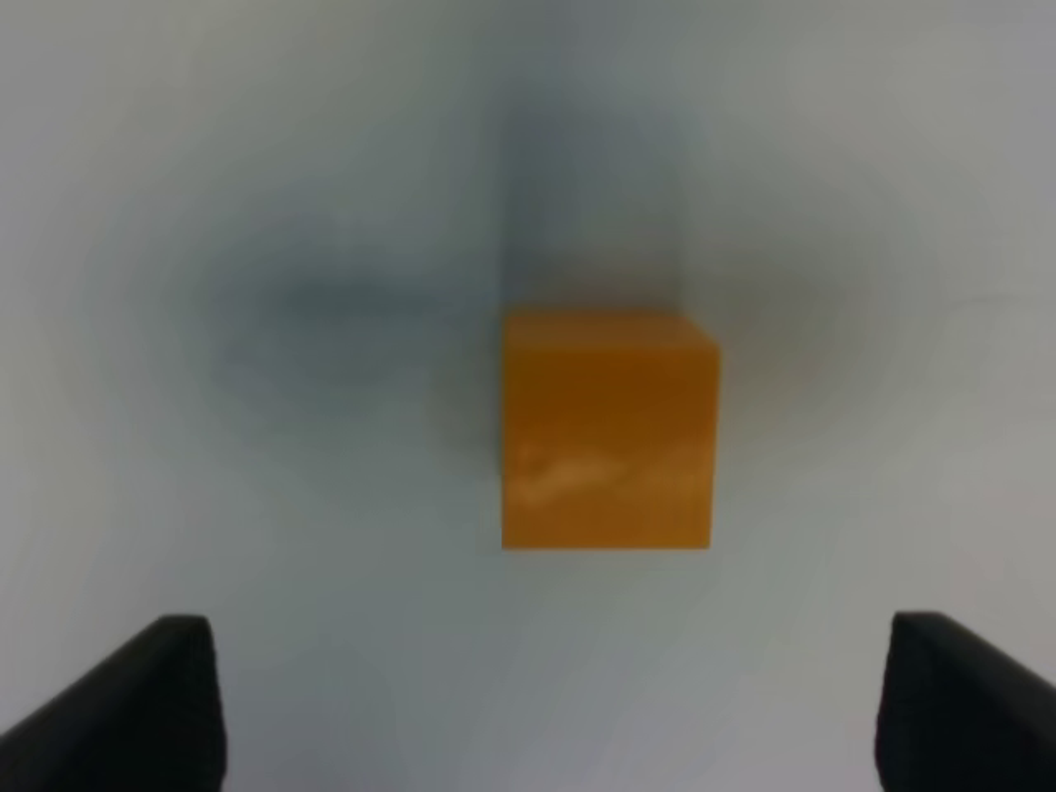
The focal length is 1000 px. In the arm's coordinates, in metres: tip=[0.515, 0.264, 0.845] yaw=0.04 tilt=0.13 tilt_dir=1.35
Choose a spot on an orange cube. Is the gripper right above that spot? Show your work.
Orange cube: pixel (609, 429)
Where the gripper would land: (542, 474)
Gap right in the picture ≈ 0.013 m
Gap up in the picture ≈ 0.007 m
Picture right, in the arm's axes = (cos(yaw), sin(yaw)) = (cos(0.04), sin(0.04)) = (0.999, 0.040)
Picture up, in the arm's axes = (-sin(yaw), cos(yaw)) = (-0.040, 0.999)
Move = gap right × picture right + gap up × picture up = 0.013 × (0.999, 0.040) + 0.007 × (-0.040, 0.999) = (0.013, 0.008) m
New position = tip + move = (0.515, 0.264) + (0.013, 0.008) = (0.528, 0.272) m
Length of the move = √(0.013² + 0.008²) = 0.015 m
Lined up (within 0.02 m)? 0.015 < 0.02, so yes
